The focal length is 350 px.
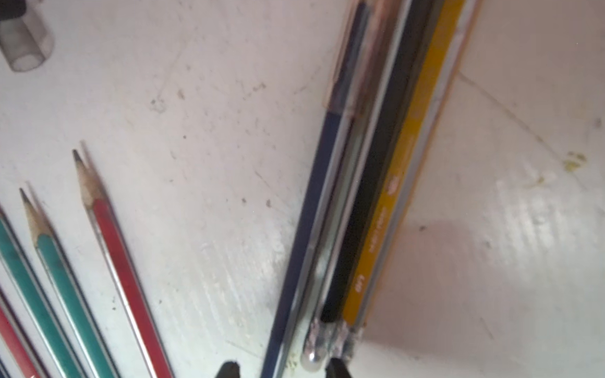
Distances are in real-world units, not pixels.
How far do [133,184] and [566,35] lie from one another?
0.122m

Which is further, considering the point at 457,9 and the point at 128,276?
the point at 128,276

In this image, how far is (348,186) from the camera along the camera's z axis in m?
0.094

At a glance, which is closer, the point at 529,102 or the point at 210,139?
the point at 529,102

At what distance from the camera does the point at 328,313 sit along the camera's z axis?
10.4 cm

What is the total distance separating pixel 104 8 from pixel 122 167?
0.150 feet

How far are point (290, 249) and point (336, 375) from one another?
1.33 inches

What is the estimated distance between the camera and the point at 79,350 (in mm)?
151

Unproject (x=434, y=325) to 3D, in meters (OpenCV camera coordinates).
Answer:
(0.037, 0.036, 0.101)

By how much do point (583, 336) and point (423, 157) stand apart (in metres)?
0.057

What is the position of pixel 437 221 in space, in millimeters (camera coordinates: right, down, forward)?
(34, 8, 92)

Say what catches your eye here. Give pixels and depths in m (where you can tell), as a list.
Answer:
- dark blue pencil (294,274): 0.105 m
- clear pinkish cover (364,30)
- black-and-yellow shaft (392,192): 0.090 m

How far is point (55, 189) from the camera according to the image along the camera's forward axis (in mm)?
127

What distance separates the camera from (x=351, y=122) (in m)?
0.087

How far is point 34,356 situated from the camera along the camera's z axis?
0.535 ft

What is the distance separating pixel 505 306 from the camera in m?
0.094

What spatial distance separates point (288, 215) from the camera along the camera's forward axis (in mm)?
104
